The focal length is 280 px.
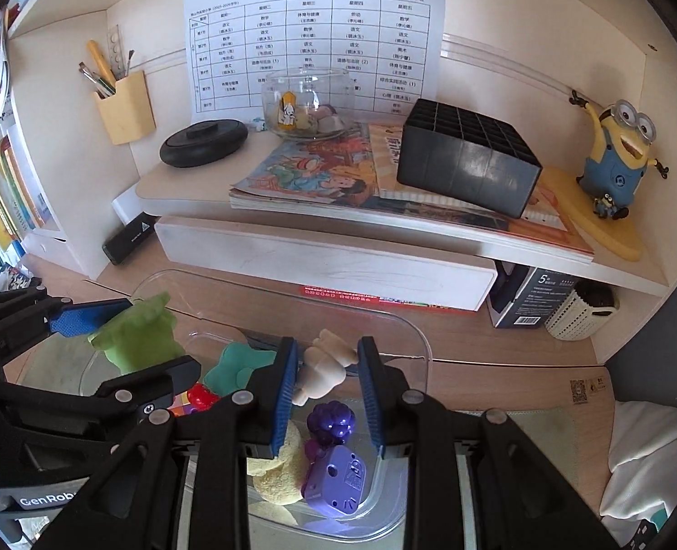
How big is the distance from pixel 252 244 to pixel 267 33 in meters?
0.24

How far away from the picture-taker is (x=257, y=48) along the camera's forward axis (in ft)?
0.73

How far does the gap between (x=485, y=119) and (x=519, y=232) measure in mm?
106

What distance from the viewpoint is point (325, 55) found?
225 mm

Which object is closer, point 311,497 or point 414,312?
point 311,497

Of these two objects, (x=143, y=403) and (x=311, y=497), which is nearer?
(x=143, y=403)

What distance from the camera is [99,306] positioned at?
118 millimetres

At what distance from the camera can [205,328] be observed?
280 mm

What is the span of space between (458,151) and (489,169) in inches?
0.85

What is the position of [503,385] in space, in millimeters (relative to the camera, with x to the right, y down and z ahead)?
(176, 117, 243)

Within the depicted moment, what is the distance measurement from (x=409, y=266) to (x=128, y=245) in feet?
1.32

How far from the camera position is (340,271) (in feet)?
0.56

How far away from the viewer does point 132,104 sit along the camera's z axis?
24.1 cm

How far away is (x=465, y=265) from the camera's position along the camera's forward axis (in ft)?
0.49

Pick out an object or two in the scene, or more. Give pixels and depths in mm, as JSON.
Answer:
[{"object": "green toy", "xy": [139, 333], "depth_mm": 107}, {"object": "purple toy", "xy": [335, 474], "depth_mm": 157}, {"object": "yellow plush", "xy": [276, 474], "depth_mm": 150}, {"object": "teal toy", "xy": [235, 364], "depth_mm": 227}]

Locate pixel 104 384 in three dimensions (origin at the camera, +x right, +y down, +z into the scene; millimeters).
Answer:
(-87, 42, 71)

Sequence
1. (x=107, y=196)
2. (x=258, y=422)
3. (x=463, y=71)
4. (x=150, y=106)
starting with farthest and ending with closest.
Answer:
(x=107, y=196) → (x=150, y=106) → (x=463, y=71) → (x=258, y=422)

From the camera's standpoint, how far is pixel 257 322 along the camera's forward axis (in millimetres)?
291
